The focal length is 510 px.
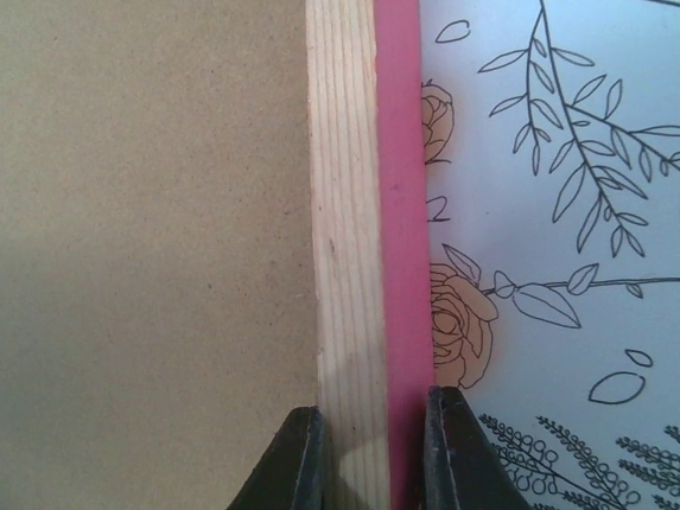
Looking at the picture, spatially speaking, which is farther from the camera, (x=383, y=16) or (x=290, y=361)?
(x=290, y=361)

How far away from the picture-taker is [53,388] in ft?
0.519

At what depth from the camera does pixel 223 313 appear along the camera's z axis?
5.00 inches

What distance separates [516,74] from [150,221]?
9.9 cm

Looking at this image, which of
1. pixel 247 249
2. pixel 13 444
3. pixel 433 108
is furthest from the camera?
pixel 13 444

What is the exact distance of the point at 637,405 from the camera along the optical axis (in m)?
0.080

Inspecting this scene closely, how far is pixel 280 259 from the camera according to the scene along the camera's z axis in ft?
0.390

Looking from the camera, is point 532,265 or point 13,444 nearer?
point 532,265

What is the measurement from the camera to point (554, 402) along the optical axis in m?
0.087

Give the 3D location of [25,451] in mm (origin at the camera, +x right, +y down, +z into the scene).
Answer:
(-102, 64, 164)

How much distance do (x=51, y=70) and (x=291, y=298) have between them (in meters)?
0.110

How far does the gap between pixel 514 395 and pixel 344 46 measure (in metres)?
0.070

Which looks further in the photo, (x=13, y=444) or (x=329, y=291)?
(x=13, y=444)

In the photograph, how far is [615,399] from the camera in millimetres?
82

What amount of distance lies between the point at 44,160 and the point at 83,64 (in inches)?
1.29

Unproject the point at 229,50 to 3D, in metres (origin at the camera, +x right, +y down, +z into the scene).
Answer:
(-0.027, -0.050, 0.124)

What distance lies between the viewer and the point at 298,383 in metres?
0.116

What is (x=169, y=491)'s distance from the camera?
13.4cm

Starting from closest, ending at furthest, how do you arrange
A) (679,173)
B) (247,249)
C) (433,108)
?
(679,173), (433,108), (247,249)

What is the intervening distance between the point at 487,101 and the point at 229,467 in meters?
0.101

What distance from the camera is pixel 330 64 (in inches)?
3.71

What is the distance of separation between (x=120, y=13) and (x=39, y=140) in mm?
49

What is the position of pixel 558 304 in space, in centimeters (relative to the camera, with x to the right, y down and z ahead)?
(3.7, 0.8, 8.7)
